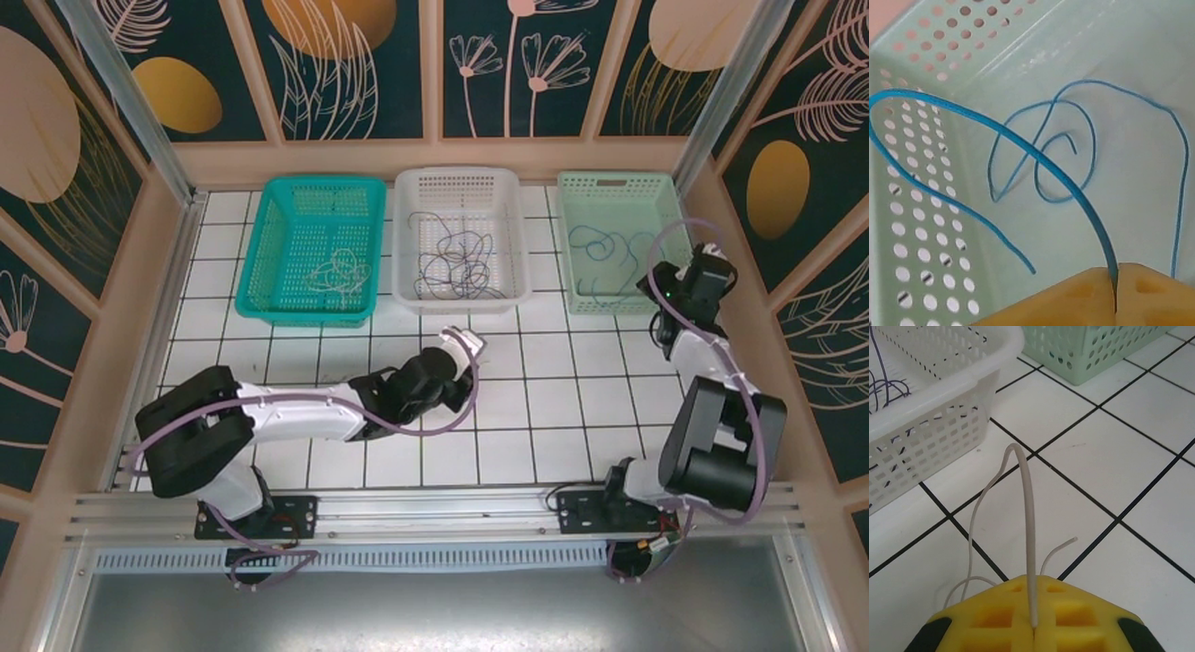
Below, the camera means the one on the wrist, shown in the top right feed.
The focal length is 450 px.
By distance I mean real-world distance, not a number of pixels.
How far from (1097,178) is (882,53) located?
0.21m

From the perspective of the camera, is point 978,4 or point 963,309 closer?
point 963,309

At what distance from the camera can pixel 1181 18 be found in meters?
0.28

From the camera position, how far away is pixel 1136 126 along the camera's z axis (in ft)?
0.90

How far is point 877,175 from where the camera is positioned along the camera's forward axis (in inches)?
11.55

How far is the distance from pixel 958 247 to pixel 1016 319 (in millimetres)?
243

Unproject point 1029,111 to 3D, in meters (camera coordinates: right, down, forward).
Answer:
(-0.001, -0.039, 0.344)

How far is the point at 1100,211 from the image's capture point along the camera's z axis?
0.27 metres

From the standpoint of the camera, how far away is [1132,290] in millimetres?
79

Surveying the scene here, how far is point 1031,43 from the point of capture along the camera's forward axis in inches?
14.74

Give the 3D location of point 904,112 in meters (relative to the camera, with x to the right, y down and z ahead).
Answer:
(-0.094, -0.039, 0.354)

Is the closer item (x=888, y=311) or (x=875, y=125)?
(x=888, y=311)

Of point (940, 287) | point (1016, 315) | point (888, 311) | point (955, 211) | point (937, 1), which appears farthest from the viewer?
point (937, 1)

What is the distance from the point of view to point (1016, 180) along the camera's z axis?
0.33 m

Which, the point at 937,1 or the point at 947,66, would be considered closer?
the point at 937,1

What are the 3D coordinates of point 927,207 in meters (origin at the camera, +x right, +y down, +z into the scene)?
(-0.066, 0.028, 0.306)

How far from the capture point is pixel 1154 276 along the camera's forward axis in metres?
0.08

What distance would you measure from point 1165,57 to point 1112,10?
71 millimetres

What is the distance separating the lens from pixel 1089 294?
0.264 feet

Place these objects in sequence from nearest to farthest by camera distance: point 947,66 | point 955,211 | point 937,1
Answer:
point 955,211 → point 937,1 → point 947,66

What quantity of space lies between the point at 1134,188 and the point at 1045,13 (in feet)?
0.61

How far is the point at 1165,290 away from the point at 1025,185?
0.24 meters

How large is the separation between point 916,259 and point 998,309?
0.198 ft
